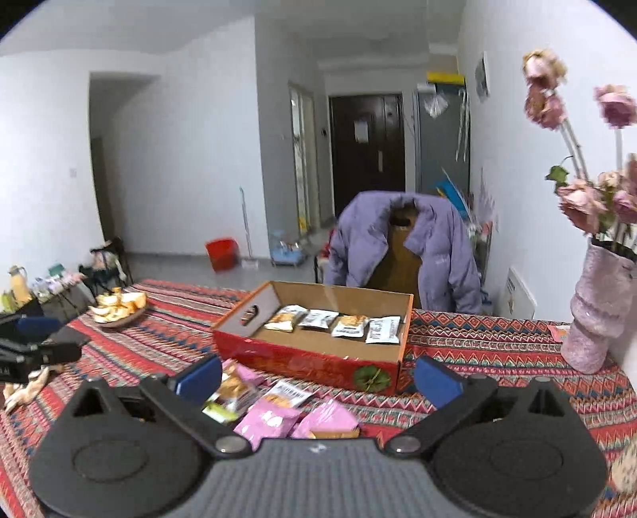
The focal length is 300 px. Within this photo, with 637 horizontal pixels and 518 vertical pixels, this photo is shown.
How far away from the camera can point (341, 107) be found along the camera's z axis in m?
4.14

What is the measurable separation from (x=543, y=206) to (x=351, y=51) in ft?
12.71

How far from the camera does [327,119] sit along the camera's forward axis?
429.0cm

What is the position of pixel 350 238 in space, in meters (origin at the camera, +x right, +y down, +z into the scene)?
(0.132, -0.218, 1.317)

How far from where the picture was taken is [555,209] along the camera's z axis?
76.6 centimetres

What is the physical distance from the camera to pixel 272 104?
2.70 metres

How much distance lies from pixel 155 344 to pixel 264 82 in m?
2.90

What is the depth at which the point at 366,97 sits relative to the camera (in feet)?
12.91

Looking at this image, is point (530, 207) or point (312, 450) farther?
point (530, 207)

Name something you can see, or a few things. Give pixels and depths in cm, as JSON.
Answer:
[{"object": "red zigzag-patterned woven cloth", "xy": [478, 351], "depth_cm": 50.2}]

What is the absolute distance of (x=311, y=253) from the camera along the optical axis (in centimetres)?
339.0

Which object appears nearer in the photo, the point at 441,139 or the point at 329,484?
the point at 329,484

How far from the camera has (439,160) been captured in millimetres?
2568

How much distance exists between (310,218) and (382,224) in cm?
313.8

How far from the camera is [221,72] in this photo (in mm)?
2342

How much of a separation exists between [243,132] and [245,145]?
135 millimetres

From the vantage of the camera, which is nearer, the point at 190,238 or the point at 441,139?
the point at 441,139

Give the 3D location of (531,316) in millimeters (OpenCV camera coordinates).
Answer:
(827, 114, 946)
